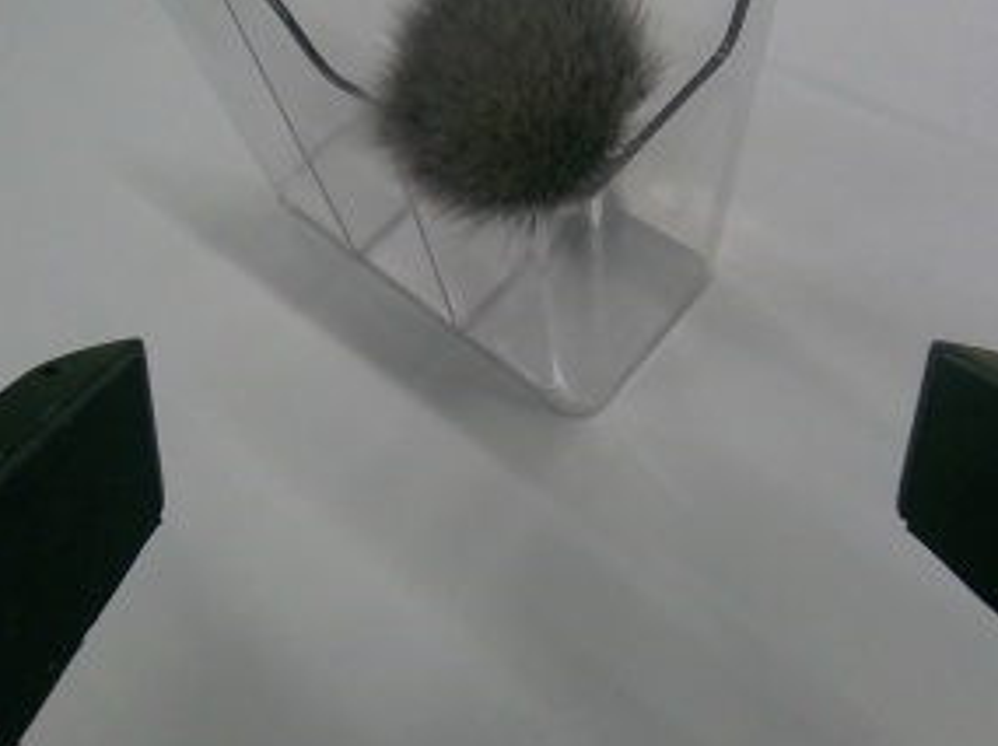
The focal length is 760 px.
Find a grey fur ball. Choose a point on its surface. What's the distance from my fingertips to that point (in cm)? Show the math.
Where the fingertips would meet: at (514, 376), depth: about 11.2 cm
Grey fur ball: at (523, 61), depth: about 7.2 cm
Forward = object depth - fingertip depth = 7.2 - 11.2 = -4.0 cm
Right of the fingertips: about -0.2 cm
Down from the fingertips: about -3.2 cm
Total distance = sqrt(forward^2 + right^2 + down^2) = sqrt((-4.0)^2 + (-0.2)^2 + (-3.2)^2) = 5.1 cm
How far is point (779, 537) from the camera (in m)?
0.17
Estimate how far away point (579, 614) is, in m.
0.17
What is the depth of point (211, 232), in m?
0.24
